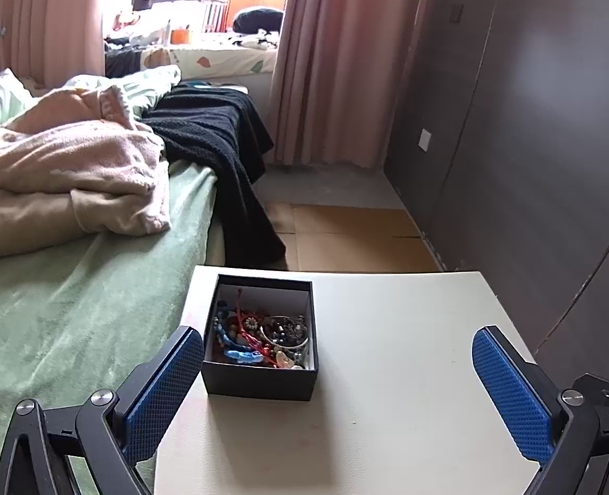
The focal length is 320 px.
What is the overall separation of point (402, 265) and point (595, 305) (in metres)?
0.730

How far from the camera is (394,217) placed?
4.659 feet

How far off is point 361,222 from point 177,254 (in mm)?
1017

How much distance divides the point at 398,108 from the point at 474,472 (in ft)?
5.495

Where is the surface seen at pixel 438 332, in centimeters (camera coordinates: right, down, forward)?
(16.3, 10.6, 36.4)

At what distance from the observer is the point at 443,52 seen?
1080 mm

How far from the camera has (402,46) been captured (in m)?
1.306

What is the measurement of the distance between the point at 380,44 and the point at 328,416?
155.4 cm

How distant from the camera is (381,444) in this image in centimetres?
25.0

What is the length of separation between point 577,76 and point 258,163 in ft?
3.605

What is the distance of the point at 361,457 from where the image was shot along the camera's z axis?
0.783 ft

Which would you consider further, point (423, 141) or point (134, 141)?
point (423, 141)

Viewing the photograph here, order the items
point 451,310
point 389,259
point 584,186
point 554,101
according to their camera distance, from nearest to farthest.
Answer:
point 451,310 → point 584,186 → point 554,101 → point 389,259

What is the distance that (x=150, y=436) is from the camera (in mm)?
70

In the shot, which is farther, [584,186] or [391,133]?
[391,133]

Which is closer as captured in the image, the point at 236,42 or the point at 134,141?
the point at 134,141

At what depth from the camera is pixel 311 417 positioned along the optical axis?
0.886 ft

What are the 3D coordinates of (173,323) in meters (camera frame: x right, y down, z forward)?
(-0.157, 0.091, 0.357)

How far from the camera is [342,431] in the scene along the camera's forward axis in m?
0.260

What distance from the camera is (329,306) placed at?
38.9cm

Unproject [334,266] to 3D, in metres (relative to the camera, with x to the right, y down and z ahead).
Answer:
(0.104, 0.067, 1.115)

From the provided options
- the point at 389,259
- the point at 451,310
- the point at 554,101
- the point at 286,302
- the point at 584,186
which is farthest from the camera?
the point at 389,259

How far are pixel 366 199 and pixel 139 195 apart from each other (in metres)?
1.211
